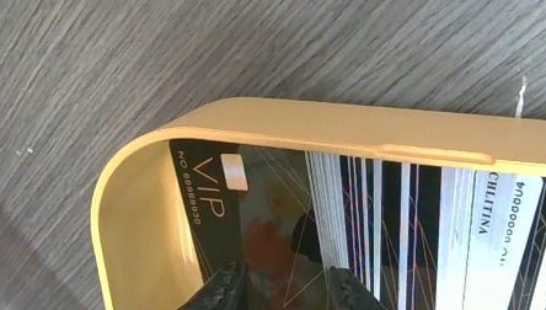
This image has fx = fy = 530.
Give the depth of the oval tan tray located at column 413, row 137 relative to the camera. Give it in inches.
5.1 inches
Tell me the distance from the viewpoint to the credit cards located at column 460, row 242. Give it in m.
0.143 metres
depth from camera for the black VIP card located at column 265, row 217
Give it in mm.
155 millimetres
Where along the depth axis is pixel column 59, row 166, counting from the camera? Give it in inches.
8.3 inches
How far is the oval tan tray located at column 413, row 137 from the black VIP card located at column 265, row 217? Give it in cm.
5.0 centimetres
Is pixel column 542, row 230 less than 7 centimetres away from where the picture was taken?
No
